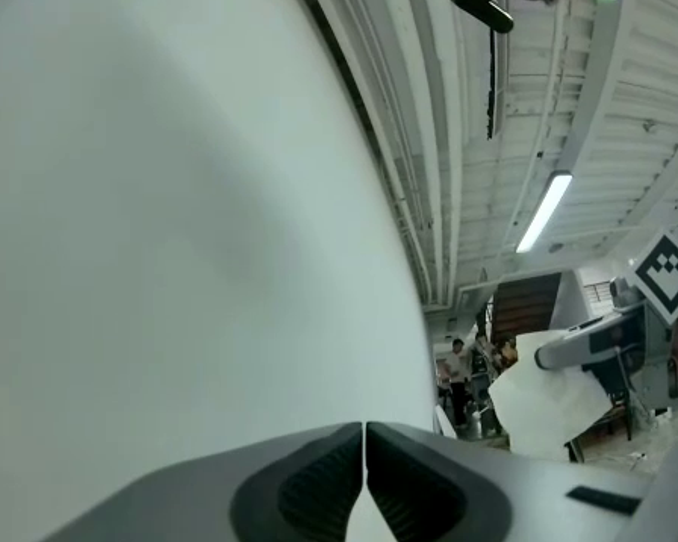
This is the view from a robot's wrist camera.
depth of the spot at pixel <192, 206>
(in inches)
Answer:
Somewhere near 6.1in.
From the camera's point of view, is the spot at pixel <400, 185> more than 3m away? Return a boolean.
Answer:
False
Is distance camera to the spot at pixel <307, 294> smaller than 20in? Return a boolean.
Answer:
True
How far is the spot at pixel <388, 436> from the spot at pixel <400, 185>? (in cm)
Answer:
Roughly 144.9cm.
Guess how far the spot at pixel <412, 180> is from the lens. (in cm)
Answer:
I'd say 146.4cm.
